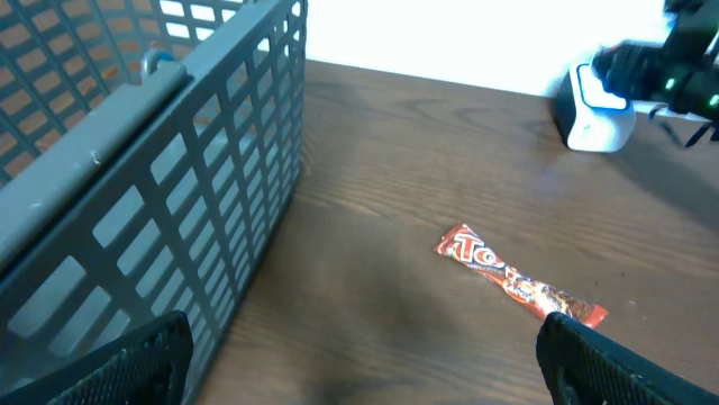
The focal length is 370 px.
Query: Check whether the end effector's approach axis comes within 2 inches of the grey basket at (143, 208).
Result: no
